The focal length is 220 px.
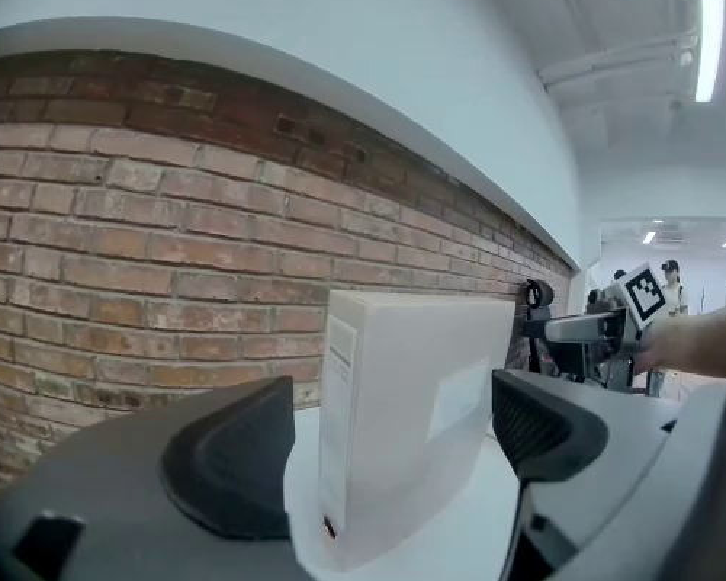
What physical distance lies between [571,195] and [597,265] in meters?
1.72

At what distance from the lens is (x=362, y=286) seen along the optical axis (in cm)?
54.4

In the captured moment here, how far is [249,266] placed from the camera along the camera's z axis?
409mm

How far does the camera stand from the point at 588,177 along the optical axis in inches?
69.25

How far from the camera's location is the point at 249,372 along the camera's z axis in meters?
0.43

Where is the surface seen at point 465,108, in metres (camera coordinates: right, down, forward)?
(0.287, -0.533, 0.470)

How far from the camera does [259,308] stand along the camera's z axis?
0.43 m

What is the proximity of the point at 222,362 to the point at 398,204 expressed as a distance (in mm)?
561

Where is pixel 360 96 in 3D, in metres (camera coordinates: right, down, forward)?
(-0.016, -0.378, 0.338)

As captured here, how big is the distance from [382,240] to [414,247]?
0.379 feet

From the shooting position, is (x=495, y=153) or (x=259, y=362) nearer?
(x=259, y=362)

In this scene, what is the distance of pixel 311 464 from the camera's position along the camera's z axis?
0.34 metres

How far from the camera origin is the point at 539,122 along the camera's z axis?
2.807ft

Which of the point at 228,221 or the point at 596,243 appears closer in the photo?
the point at 228,221

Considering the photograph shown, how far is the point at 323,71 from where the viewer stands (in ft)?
0.92

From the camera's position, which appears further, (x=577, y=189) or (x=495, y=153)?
(x=577, y=189)

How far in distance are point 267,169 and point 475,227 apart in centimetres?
74.3
